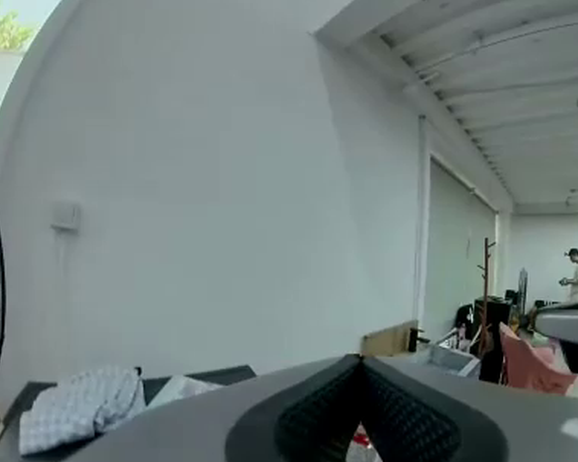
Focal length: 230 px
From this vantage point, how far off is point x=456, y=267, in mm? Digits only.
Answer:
2295
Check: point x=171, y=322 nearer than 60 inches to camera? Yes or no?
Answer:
yes
